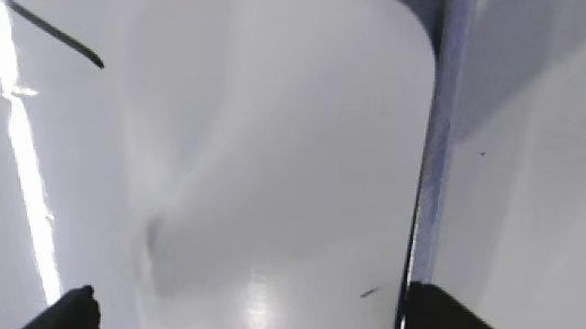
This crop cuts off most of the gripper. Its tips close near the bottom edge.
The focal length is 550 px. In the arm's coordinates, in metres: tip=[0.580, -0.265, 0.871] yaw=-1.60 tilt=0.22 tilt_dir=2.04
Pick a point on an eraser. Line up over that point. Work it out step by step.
Eraser: pixel (273, 214)
Where the gripper would land: (254, 296)
Error right in the picture ≈ 0.003 m
Error up in the picture ≈ 0.022 m
Picture right, in the arm's axes = (cos(yaw), sin(yaw)) = (cos(-1.60), sin(-1.60)) = (-0.029, -1.000)
Picture up, in the arm's axes = (-sin(yaw), cos(yaw)) = (1.000, -0.029)
Move = error right * picture right + error up * picture up = 0.003 * (-0.029, -1.000) + 0.022 * (1.000, -0.029) = (0.022, -0.004) m
Goal = tip + move = (0.580, -0.265) + (0.022, -0.004) = (0.602, -0.269) m
Distance to move = sqrt(0.022^2 + (-0.004)^2) = 0.022 m
Already lined up (within 0.02 m)? 0.022 >= 0.02, so no
